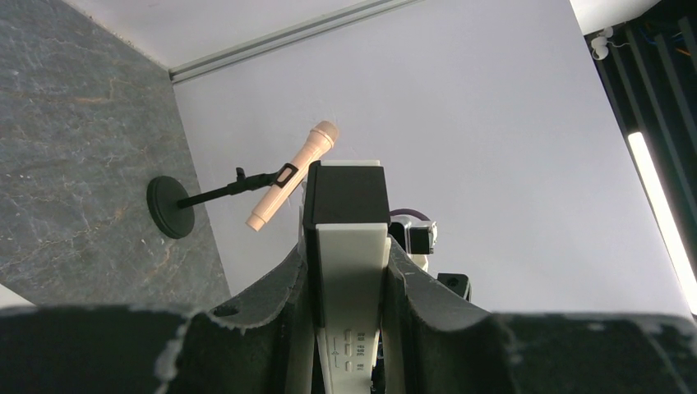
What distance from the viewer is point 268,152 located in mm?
841

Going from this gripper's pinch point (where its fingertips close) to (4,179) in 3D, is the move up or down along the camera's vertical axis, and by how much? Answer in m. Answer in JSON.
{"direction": "up", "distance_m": 0.038}

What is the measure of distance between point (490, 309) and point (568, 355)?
84.0 cm

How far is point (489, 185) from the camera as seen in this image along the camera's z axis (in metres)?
0.801

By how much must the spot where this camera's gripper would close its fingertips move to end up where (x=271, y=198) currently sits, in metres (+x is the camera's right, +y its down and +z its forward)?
(-0.135, -0.018, 0.442)

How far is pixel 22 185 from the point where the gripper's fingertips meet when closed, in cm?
42.2

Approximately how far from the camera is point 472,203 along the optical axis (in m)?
0.802

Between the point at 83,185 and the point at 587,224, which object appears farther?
the point at 587,224

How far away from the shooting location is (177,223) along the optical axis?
2.035ft

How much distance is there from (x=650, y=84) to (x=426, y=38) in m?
1.835

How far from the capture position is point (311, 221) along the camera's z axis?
90 millimetres

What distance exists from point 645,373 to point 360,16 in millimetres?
924

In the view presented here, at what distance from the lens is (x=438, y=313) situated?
7.2 centimetres

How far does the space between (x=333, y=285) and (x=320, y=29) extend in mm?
852

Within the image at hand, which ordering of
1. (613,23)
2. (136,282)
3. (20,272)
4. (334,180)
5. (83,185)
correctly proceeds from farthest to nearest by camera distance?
1. (613,23)
2. (136,282)
3. (83,185)
4. (20,272)
5. (334,180)

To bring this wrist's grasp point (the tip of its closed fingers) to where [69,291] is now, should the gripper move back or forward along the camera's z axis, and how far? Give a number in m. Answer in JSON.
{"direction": "forward", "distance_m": 0.242}

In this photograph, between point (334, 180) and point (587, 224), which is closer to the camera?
point (334, 180)

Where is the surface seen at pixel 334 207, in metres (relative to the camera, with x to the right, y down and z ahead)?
(-0.005, 0.003, 0.094)

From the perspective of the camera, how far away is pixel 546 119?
0.801m

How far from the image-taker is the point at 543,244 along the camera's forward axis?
785mm

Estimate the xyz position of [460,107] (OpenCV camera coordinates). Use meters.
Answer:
(0.247, -0.207, 0.817)

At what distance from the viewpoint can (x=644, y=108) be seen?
2.014 m

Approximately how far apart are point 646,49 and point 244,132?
2269mm

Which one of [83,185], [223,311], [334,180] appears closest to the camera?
[223,311]

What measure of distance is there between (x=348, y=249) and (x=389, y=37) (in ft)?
2.773

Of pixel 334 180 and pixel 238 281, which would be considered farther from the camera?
pixel 238 281

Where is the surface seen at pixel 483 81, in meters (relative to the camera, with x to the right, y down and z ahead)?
(0.300, -0.268, 0.816)
